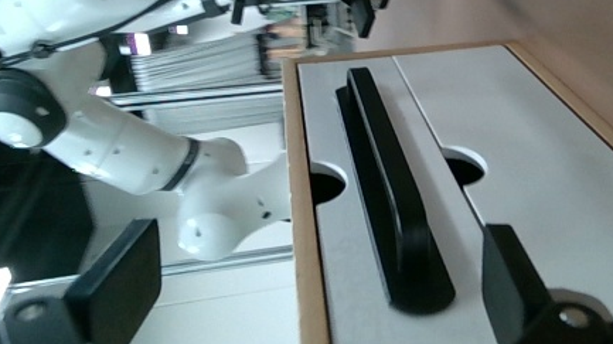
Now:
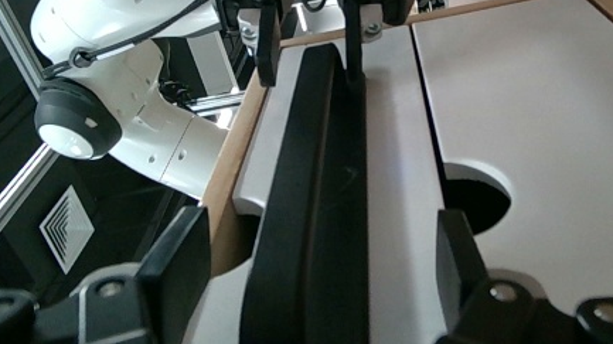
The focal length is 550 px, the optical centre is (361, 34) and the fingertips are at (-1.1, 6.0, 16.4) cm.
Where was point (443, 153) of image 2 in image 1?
[440, 142]
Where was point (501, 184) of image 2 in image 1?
[479, 163]
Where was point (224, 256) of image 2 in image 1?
[309, 197]
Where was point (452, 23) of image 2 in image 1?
[422, 58]
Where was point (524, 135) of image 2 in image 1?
[489, 136]
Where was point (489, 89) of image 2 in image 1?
[459, 107]
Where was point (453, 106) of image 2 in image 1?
[440, 115]
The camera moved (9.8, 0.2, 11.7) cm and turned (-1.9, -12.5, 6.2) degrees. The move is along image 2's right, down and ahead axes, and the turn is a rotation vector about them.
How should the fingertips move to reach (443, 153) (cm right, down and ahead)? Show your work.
In image 1: (440, 142)
Lens distortion: small
With the camera's turn undone = (440, 142) rotated by (1.9, 12.5, -6.2) degrees = (579, 113)
Parallax in x = 579 - 443 = 136 px
Pixels from centre = 579 - 361 = 218 px
Depth = (focal length * move right - pixels from centre * move ahead) / parallax = (550 * 9.8 - 218 * 11.7) / 136 = (5390 - 2550.6) / 136 = 2839.4 / 136 = 20.9 cm
Right of the camera = (x - centre x) * depth / focal length = (443 - 361) * 20.9 / 550 = 3.1 cm
Down from the camera = (y - centre y) * depth / focal length = (153 - 34) * 20.9 / 550 = 4.5 cm
From the fingertips = (right, down, depth) - fingertips = (3.1, 4.5, 20.9) - (-1.1, 6.0, 16.4) = (4.2, -1.5, 4.5) cm
If I closed now, would that point be between the fingertips? no
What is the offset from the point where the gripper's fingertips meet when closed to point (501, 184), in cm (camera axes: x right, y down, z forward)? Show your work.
In image 1: (479, 163)
Lens distortion: small
With the camera's turn undone = (479, 163) rotated by (1.9, 12.5, -6.2) degrees = (625, 132)
Parallax in x = 625 - 501 = 124 px
Pixels from centre = 625 - 361 = 264 px
Depth = (focal length * move right - pixels from centre * move ahead) / parallax = (550 * 9.8 - 264 * 11.7) / 124 = (5390 - 3088.8) / 124 = 2301.2 / 124 = 18.6 cm
Right of the camera = (x - centre x) * depth / focal length = (501 - 361) * 18.6 / 550 = 4.7 cm
Down from the camera = (y - centre y) * depth / focal length = (184 - 34) * 18.6 / 550 = 5.1 cm
From the fingertips = (right, down, depth) - fingertips = (4.7, 5.1, 18.6) - (-1.1, 6.0, 16.4) = (5.8, -0.9, 2.2) cm
If I closed now, would that point be between the fingertips? no
